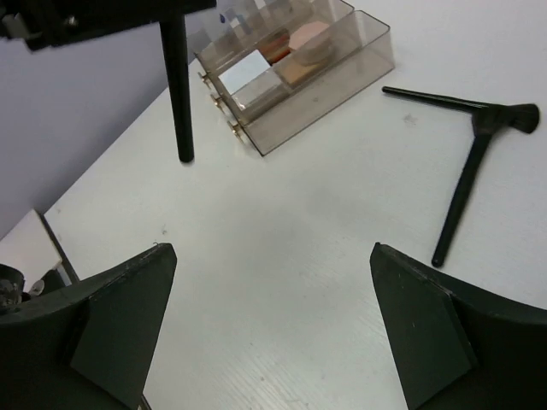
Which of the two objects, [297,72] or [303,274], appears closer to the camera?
[303,274]

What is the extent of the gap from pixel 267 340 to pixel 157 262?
245mm

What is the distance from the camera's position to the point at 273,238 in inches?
15.69

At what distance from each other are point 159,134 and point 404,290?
57.8 centimetres

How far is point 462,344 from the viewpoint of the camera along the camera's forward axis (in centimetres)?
7.6

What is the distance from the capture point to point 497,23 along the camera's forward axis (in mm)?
428

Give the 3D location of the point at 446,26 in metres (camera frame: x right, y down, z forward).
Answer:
(0.244, -0.245, 0.461)

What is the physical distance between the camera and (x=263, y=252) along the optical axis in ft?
1.294

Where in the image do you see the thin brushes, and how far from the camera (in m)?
(466, 192), 0.325 m

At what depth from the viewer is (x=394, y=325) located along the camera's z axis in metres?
0.119

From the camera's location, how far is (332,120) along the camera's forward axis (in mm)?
457

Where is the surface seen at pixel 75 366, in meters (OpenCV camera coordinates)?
(-0.044, 0.037, 0.076)

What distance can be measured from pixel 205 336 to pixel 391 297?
11.66 inches

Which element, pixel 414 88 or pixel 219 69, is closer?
pixel 414 88

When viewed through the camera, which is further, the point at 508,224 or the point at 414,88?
the point at 414,88

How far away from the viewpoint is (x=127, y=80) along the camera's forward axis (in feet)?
2.179

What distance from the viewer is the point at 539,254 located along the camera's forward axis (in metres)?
0.283

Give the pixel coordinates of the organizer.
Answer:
[355, 51]

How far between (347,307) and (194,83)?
0.519 meters
